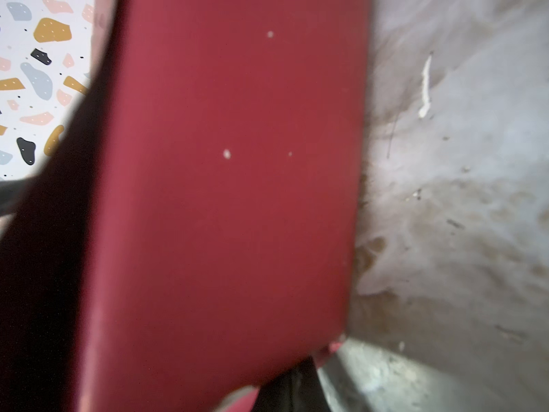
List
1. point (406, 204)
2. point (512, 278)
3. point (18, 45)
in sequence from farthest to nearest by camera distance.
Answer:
point (18, 45)
point (406, 204)
point (512, 278)

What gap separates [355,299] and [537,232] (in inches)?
2.12

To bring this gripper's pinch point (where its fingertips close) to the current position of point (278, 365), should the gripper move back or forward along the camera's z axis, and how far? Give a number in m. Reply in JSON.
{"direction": "back", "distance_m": 0.028}

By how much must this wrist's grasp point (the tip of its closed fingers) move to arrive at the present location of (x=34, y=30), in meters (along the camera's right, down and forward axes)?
(-0.481, -0.376, 0.395)

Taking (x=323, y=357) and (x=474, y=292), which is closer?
(x=474, y=292)

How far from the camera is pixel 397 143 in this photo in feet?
0.25

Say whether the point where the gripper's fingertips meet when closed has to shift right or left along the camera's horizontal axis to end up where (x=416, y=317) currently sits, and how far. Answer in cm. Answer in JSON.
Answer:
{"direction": "right", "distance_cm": 3.7}

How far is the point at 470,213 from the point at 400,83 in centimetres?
4.6

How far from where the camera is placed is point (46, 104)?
0.52 m

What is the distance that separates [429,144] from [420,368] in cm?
6.3

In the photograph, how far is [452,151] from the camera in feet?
0.21

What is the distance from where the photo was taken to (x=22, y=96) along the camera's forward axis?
49.8 cm

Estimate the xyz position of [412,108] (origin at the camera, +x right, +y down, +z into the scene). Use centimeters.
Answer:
(4.6, -3.0, 7.3)

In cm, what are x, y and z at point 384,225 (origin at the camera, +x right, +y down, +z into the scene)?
(3.8, 0.6, 7.7)

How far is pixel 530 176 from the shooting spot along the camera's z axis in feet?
0.16

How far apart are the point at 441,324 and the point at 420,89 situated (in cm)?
6.8

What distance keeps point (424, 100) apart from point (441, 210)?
0.109 feet

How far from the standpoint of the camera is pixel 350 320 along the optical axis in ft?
0.28

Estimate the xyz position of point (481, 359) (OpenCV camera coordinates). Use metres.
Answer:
(0.052, 0.036, 0.055)

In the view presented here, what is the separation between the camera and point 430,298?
0.07 metres

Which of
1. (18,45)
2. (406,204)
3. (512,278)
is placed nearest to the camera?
(512,278)

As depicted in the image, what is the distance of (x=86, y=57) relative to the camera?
538 millimetres

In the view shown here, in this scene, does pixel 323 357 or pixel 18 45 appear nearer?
pixel 323 357

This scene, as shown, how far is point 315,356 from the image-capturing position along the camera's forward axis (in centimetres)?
8.9

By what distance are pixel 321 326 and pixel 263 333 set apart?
0.96 inches

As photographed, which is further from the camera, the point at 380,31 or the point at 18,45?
the point at 18,45

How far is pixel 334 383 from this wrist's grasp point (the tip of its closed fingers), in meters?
0.02
